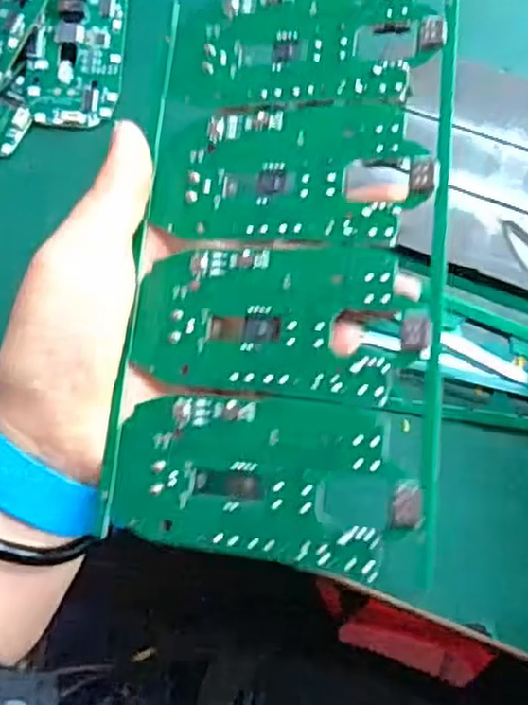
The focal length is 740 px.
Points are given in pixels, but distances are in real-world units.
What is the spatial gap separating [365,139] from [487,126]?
0.13 metres

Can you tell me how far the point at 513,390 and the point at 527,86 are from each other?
0.476 feet

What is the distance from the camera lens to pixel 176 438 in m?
0.24

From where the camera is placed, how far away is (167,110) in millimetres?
263

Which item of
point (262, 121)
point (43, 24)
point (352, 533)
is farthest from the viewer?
point (43, 24)

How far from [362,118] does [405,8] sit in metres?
0.04

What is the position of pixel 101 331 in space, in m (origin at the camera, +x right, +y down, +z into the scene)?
(-0.053, -0.007, 0.246)

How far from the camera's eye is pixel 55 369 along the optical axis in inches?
9.50

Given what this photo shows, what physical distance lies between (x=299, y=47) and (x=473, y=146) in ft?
0.39

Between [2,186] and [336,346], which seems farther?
[2,186]

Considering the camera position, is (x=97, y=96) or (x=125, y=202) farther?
(x=97, y=96)

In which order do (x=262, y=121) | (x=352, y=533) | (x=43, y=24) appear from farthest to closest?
(x=43, y=24)
(x=262, y=121)
(x=352, y=533)

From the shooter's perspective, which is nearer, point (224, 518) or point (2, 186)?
point (224, 518)

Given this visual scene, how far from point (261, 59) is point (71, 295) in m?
0.10

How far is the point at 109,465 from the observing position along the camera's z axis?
25.1 cm

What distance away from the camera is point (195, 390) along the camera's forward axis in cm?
24.3

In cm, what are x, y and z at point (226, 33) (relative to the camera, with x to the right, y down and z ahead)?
(-1.4, -11.4, 25.6)

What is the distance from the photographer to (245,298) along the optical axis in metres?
0.24

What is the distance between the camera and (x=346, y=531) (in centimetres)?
21.6

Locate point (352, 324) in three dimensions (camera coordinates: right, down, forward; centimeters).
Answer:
(2.7, -0.9, 22.7)

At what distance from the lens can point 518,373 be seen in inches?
12.57

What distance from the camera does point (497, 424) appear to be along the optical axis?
12.64 inches

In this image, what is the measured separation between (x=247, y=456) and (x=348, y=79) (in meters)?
0.12
